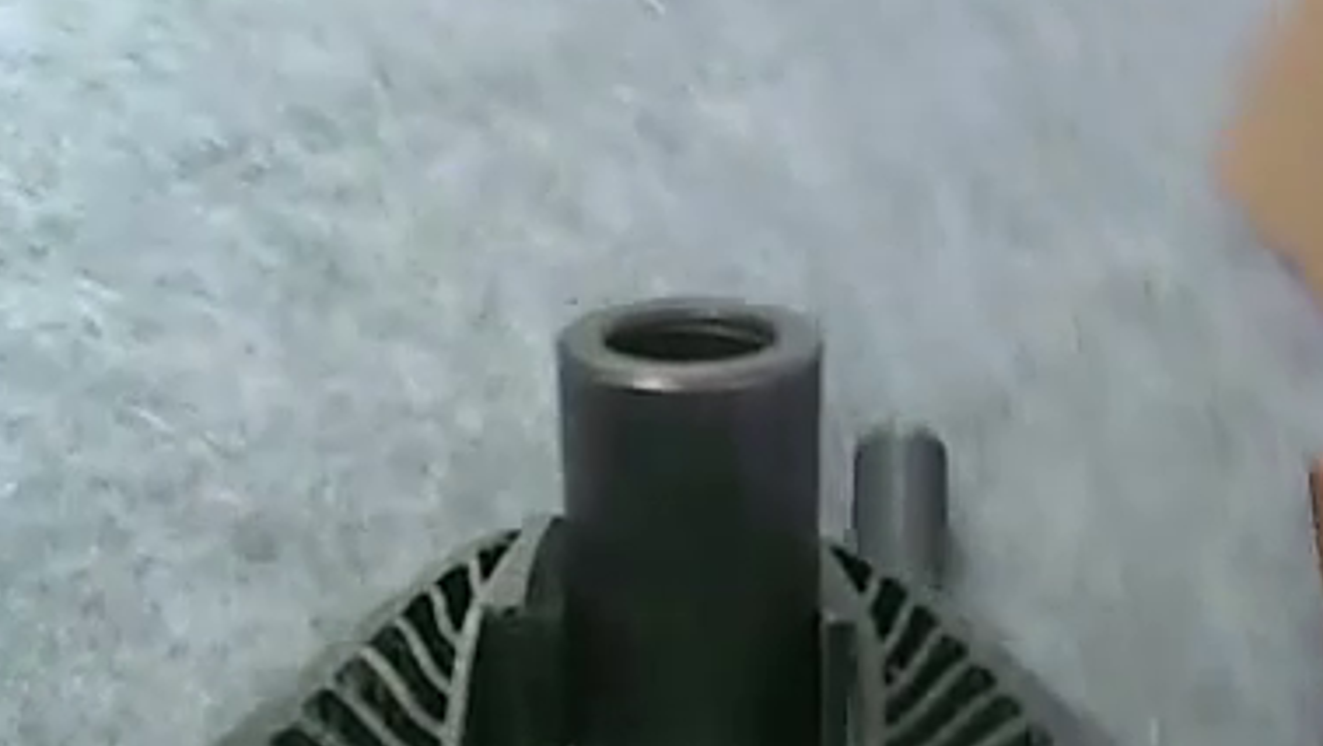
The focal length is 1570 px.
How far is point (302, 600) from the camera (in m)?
0.273
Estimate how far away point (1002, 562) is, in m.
0.298
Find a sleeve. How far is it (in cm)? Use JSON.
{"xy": [684, 464], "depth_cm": 11.6}
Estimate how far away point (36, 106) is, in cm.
33.8
